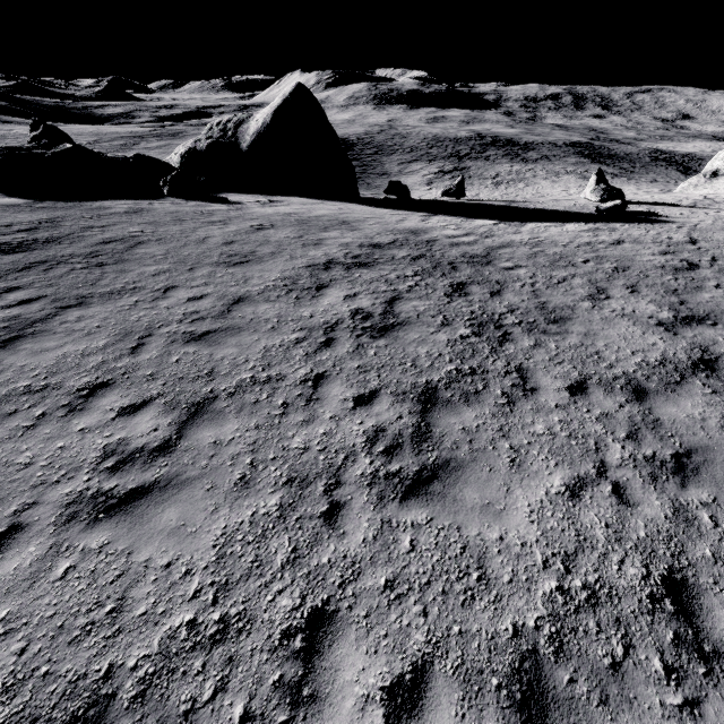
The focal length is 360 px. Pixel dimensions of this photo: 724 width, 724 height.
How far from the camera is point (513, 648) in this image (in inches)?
147

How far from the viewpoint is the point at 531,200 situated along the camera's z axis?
964 inches

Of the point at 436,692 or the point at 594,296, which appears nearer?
the point at 436,692

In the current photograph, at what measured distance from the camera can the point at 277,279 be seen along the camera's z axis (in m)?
10.6

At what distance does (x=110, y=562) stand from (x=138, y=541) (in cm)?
33

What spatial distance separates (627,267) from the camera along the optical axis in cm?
1198

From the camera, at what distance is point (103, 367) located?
7.27m

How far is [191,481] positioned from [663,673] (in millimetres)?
5864

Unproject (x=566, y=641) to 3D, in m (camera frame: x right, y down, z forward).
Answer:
(2.13, 2.92, 3.78)

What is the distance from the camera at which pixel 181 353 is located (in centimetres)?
768

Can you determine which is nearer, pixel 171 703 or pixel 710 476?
pixel 171 703

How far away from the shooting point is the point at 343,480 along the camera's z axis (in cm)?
531

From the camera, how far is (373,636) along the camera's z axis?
3791mm

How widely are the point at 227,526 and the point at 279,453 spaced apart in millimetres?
1289

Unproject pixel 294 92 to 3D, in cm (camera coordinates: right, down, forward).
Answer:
(-448, -1796, 2409)

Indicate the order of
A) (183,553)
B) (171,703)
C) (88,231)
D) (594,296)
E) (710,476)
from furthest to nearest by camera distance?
1. (88,231)
2. (594,296)
3. (710,476)
4. (183,553)
5. (171,703)

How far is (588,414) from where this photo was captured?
21.2 feet

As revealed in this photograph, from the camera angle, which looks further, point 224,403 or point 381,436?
point 224,403

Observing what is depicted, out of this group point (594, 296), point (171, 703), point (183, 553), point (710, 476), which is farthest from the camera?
point (594, 296)

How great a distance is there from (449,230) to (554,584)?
14341 mm

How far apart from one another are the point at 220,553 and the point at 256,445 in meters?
1.71

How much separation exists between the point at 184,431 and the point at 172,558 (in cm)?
212

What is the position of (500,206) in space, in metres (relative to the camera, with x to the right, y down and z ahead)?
(8.26, -9.27, 21.58)
